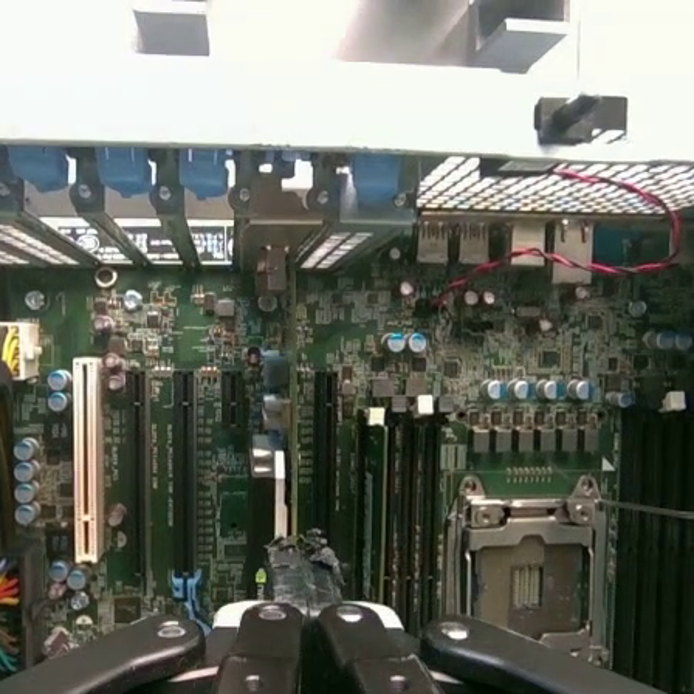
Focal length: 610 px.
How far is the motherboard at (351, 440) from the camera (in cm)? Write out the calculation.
Real size ≈ 27.3 cm
Edge pixels: (15, 435), (620, 445)
Size in pixels = √((620 - 15)² + (445 - 435)²) = 605 px
Distance from the camera = focal length · real size / size in pixels = 610 · 27.3 / 605 = 27.5 cm
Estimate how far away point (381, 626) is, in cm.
10.8
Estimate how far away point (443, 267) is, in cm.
26.7
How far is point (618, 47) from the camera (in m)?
0.292
